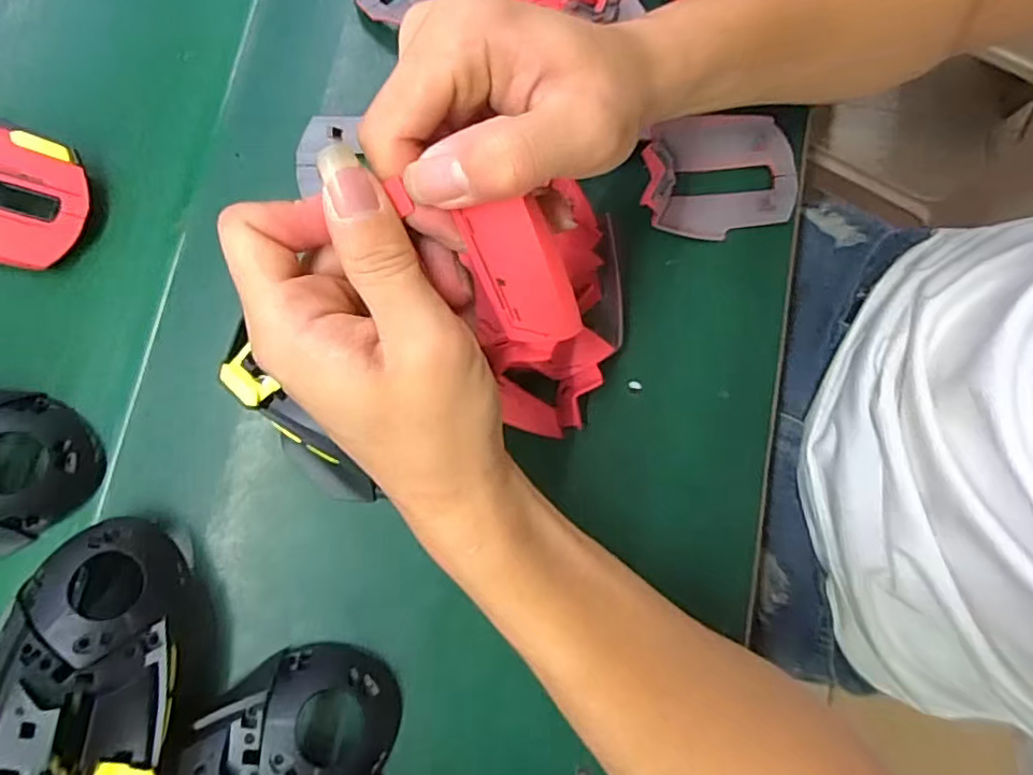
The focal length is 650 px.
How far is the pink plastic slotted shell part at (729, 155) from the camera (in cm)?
32.7
